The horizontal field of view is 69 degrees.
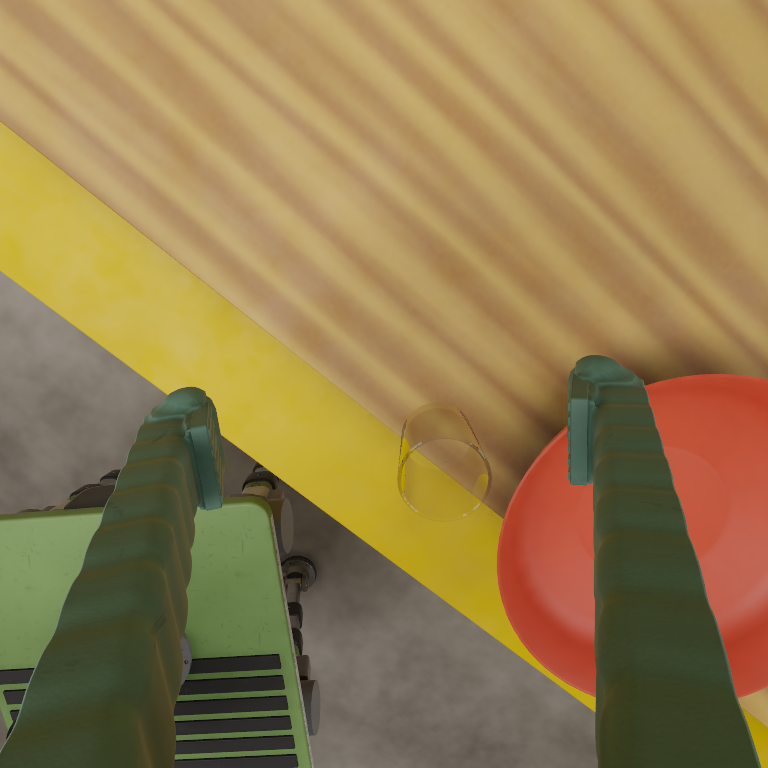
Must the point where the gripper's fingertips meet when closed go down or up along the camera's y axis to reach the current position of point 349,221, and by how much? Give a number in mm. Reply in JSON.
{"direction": "up", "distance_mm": 127}

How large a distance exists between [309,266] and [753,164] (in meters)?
0.31

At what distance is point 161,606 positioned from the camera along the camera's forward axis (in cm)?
11.0

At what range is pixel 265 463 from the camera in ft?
1.66

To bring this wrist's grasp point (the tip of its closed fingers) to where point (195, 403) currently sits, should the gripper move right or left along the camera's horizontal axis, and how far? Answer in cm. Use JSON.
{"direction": "left", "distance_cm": 7.6}

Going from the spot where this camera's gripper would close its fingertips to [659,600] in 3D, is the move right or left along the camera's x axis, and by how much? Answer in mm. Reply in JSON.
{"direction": "right", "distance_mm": 43}

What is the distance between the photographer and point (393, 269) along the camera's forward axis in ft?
1.30

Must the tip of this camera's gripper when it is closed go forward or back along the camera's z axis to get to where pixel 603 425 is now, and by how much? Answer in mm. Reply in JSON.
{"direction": "back", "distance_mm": 62}

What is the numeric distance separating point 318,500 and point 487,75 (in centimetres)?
36.7

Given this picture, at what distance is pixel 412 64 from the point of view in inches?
14.20

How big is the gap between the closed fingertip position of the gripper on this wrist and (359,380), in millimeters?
189

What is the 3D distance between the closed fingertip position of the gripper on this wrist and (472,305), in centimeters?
19.3

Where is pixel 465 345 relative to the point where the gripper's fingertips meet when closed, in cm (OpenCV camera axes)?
(5.7, -4.2, 17.7)

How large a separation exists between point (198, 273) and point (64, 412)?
1.16m

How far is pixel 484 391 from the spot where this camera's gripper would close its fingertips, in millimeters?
201

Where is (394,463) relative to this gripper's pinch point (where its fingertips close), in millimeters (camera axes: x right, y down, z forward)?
(6, 58, 270)

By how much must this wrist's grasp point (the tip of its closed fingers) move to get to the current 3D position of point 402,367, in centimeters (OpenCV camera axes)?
(1.1, -2.6, 18.3)

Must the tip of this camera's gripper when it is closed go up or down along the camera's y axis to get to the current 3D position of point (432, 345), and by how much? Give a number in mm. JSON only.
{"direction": "up", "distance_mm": 42}

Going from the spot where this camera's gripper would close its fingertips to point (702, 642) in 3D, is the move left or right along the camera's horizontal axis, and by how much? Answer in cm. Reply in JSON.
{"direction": "right", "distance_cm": 4.4}

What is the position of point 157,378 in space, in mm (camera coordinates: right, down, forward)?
(-198, -5, 487)
